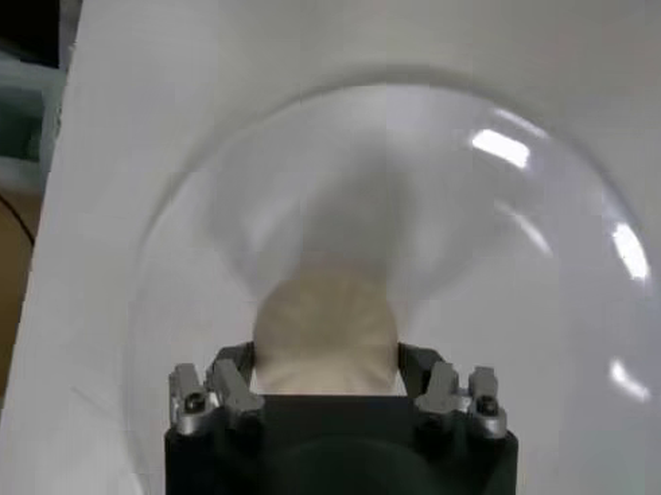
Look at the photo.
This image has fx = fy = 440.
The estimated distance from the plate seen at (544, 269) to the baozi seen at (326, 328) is 14 centimetres.
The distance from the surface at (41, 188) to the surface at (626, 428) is 93 centimetres.
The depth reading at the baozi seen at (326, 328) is 23 centimetres.
